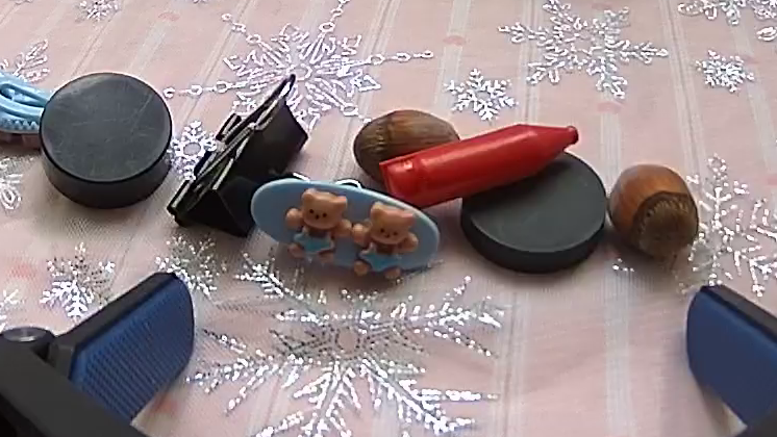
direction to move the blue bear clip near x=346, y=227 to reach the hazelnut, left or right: right
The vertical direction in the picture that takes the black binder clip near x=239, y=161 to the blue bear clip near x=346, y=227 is down.
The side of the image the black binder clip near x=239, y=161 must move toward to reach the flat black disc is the right.
